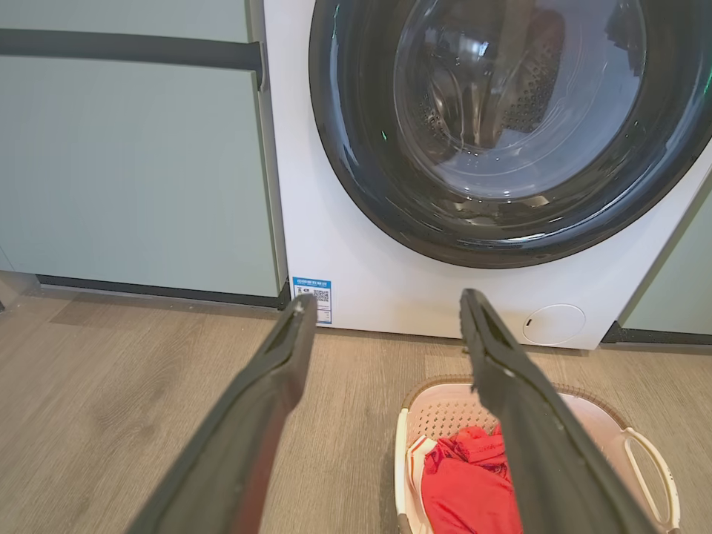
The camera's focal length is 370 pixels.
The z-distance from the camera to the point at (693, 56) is 342 mm.
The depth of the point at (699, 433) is 572 mm.
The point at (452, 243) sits 524 mm from the camera.
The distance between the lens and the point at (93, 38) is 452 mm.
